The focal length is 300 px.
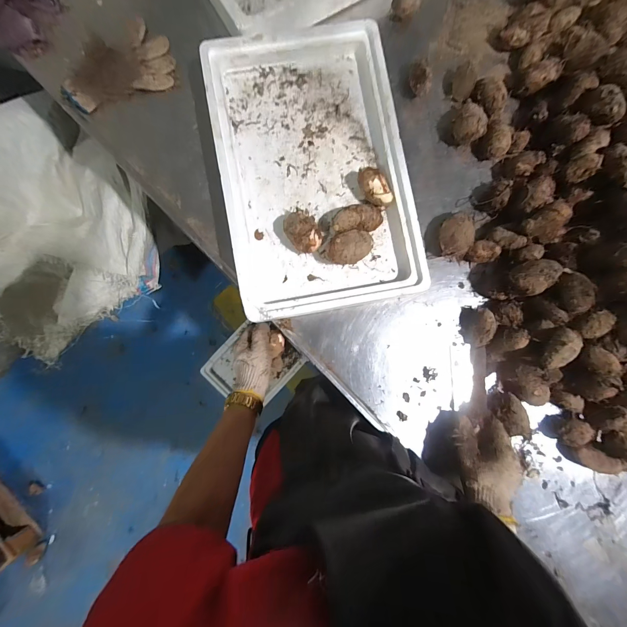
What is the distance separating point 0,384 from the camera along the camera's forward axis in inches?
48.14

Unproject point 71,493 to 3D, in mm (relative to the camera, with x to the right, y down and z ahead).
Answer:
(-985, 732, 1204)

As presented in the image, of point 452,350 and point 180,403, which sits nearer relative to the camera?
point 452,350

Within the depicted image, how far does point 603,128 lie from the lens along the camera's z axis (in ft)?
1.507

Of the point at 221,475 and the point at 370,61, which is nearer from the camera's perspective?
the point at 221,475

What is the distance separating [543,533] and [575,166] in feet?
1.923

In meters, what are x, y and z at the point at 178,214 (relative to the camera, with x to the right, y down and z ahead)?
(-0.233, -0.170, 0.510)

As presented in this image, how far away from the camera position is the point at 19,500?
116.7 cm

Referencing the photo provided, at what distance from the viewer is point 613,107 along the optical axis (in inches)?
17.08

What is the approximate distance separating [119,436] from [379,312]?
1.268 m

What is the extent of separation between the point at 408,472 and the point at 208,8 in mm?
835

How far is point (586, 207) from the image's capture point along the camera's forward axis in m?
0.469

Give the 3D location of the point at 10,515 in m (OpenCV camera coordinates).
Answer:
(-1.161, 0.774, 1.134)

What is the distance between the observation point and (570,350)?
0.410m

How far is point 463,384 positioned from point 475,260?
0.687ft

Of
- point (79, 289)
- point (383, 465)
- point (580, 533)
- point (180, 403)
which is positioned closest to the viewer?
point (383, 465)

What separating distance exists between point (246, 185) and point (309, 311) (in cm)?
24.0

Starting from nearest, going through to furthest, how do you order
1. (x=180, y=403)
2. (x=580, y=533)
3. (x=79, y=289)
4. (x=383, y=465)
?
(x=383, y=465) → (x=580, y=533) → (x=79, y=289) → (x=180, y=403)

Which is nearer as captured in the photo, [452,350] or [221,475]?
[221,475]

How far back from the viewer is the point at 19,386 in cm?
118.7

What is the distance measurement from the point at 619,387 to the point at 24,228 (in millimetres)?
1180

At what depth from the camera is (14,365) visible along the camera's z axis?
1241 mm

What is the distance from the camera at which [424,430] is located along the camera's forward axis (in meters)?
0.494
